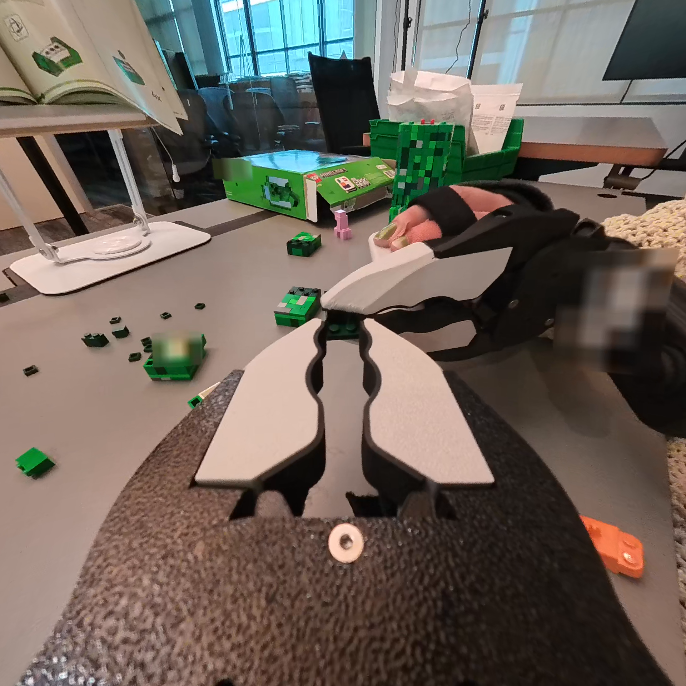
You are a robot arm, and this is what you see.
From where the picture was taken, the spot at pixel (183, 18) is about 177 inches away.
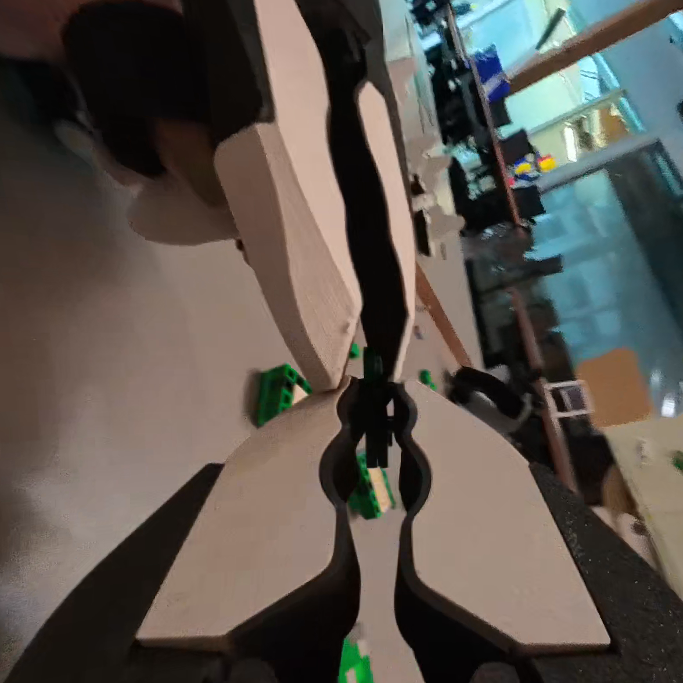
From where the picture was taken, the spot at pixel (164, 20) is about 5 inches away.
